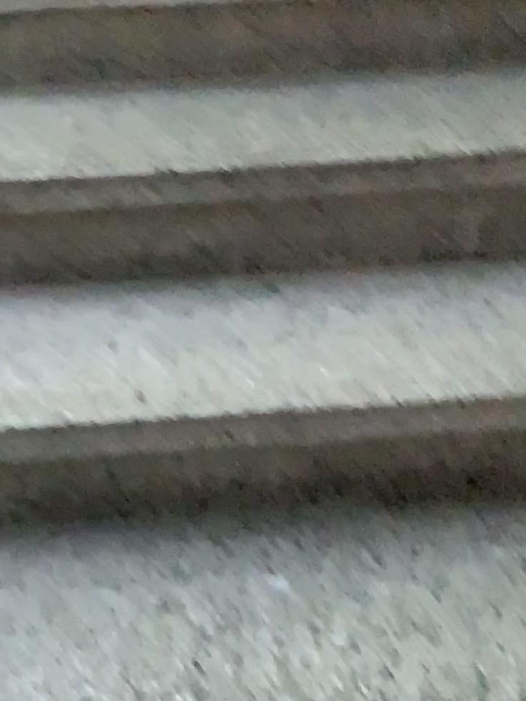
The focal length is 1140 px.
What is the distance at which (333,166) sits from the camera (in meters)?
1.47

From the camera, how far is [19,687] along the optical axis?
43.0 inches

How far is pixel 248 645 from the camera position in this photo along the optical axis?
1.14m

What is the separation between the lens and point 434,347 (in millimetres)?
1355

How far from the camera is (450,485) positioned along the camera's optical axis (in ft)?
4.41

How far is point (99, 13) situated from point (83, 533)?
0.76 meters

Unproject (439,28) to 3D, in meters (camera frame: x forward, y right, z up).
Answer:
(1.69, 0.25, 0.46)

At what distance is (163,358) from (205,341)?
0.19 ft

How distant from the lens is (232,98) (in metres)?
1.64

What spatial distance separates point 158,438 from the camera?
124cm

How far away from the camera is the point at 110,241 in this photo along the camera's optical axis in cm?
147

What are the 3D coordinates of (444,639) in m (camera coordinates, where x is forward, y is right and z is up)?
(1.15, 0.18, -0.29)

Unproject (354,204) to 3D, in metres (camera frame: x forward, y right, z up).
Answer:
(1.48, 0.12, 0.18)

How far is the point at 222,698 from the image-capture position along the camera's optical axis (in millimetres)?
1082
